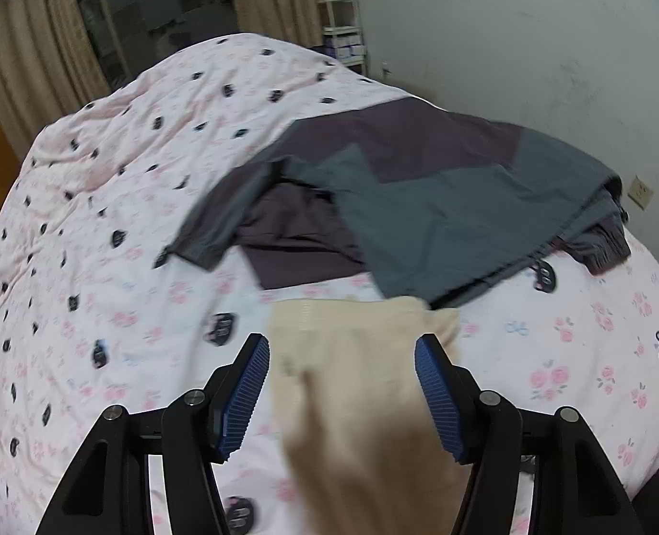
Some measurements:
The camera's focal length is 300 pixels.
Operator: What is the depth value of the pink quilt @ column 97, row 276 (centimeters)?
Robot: approximately 30.4 centimeters
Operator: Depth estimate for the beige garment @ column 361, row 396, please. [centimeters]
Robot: approximately 15.2 centimeters
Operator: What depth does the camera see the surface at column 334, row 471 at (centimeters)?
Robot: approximately 13.3 centimeters
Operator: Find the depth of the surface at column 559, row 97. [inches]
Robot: approximately 26.5 inches
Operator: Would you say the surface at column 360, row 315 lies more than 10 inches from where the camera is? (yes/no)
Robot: no
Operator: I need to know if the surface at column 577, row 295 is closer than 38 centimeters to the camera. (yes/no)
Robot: yes
